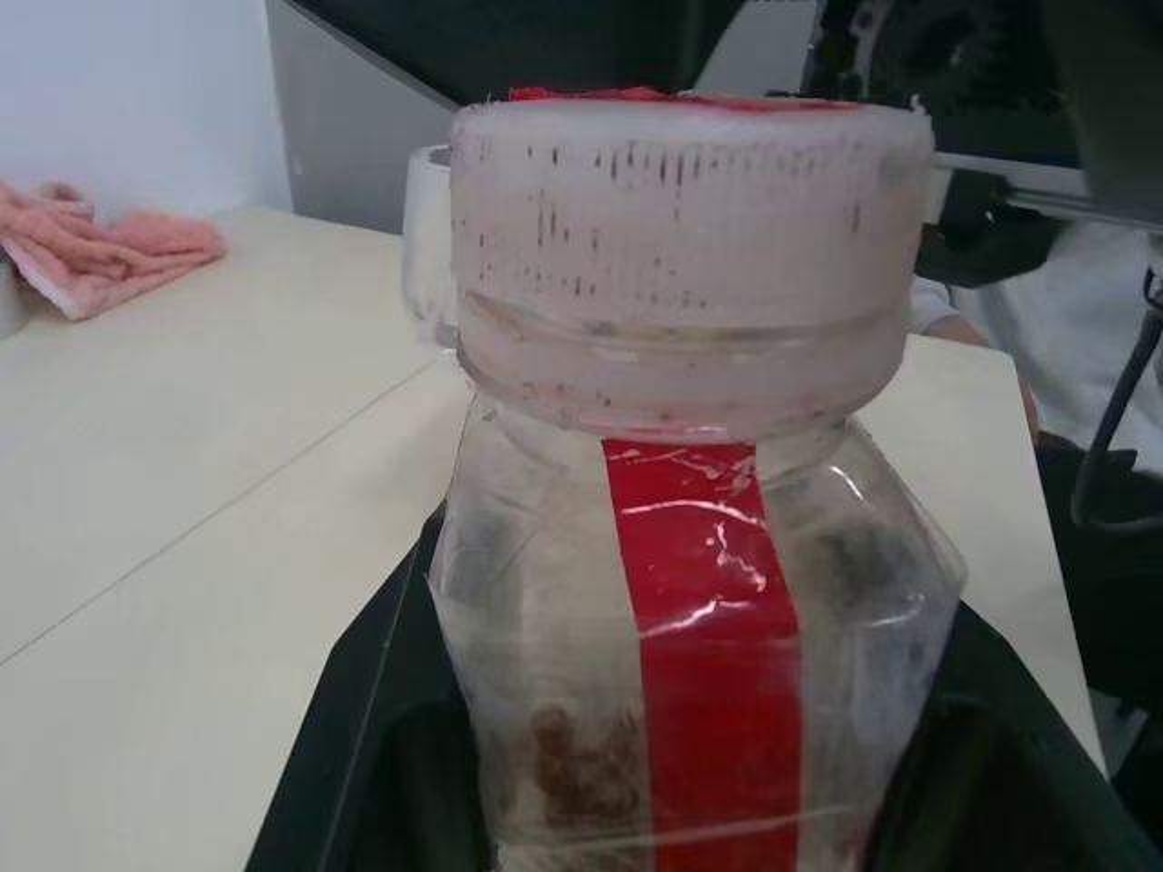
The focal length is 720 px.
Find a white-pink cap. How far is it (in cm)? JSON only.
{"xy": [620, 227], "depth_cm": 5.5}
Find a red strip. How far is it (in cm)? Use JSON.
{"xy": [716, 758], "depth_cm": 5.8}
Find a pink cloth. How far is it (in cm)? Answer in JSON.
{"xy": [91, 267], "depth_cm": 51.5}
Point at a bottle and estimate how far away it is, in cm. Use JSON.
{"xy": [745, 564], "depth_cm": 5.7}
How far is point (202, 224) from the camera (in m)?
0.608
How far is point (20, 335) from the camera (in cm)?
47.7
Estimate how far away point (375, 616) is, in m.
0.067
